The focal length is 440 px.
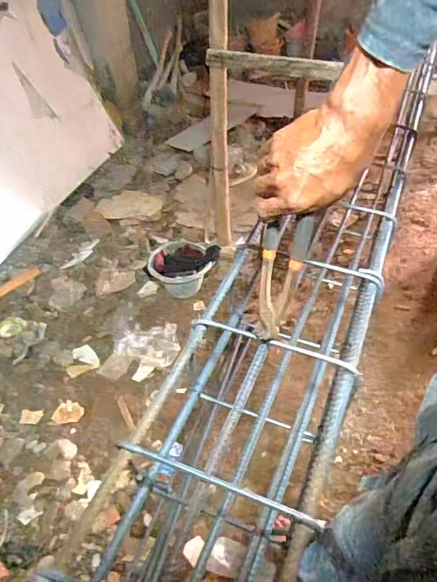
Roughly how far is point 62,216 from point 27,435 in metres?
1.329

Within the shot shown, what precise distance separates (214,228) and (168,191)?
0.477m

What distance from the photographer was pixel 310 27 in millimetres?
1506

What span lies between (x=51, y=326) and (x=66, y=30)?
1.629 metres

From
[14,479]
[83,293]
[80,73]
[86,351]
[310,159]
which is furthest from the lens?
[80,73]

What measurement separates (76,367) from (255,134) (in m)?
1.807

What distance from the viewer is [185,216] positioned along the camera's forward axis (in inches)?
87.47

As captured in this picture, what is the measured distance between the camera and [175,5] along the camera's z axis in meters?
2.300

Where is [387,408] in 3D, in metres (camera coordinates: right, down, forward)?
(0.523, 0.365, 1.354)

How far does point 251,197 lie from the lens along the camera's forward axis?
7.745ft

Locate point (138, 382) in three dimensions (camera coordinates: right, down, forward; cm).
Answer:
(-28.5, 32.6, 156.6)

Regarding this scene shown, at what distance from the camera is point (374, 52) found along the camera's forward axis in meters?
0.344

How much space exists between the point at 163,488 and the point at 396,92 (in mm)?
516

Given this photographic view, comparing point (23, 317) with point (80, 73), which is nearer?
point (23, 317)

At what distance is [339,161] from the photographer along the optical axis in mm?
399

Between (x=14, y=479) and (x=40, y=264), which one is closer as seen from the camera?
(x=14, y=479)

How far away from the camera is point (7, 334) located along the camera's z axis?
1743mm

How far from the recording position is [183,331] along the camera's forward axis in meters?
1.707

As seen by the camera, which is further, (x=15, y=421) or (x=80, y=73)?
(x=80, y=73)

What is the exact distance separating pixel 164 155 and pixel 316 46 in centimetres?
141.9

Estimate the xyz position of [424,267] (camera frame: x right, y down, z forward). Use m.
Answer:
(0.832, -0.094, 1.768)

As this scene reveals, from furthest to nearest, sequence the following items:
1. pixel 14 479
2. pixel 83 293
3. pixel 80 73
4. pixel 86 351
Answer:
pixel 80 73 → pixel 83 293 → pixel 86 351 → pixel 14 479

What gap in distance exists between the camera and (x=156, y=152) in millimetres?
2802
